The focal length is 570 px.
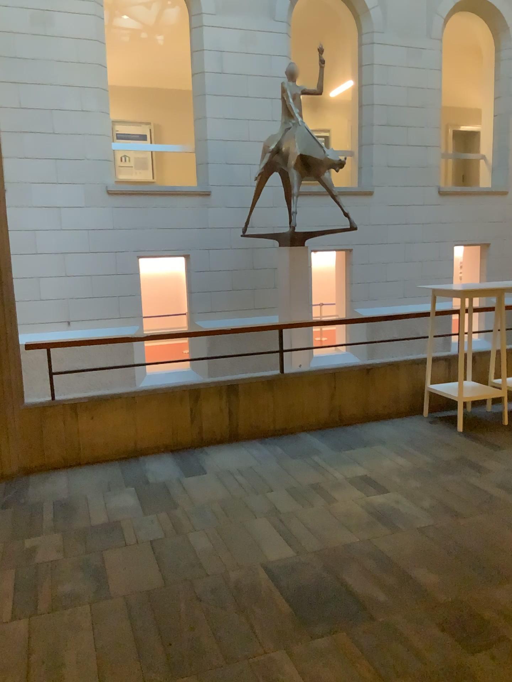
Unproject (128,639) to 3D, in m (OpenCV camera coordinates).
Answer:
(-0.51, 1.23, 2.28)

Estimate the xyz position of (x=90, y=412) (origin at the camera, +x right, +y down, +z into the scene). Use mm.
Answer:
(-1233, 597, 4254)

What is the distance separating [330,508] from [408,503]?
466mm

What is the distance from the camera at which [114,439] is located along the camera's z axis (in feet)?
14.2

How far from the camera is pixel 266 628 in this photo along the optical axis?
232cm

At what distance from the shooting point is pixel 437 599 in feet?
8.07

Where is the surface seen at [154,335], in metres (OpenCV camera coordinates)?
(-0.80, 0.02, 4.50)

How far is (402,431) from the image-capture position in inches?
185

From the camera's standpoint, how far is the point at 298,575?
2676 mm

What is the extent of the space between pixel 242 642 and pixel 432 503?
5.18 ft

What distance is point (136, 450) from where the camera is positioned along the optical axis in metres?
4.39

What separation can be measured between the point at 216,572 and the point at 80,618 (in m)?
0.64

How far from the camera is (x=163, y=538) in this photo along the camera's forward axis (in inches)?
121

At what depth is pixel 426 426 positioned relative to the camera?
15.8ft

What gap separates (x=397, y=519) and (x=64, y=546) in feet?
5.99

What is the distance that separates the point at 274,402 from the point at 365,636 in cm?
261

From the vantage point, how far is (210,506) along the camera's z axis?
3.44m

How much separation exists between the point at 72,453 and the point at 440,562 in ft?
8.86
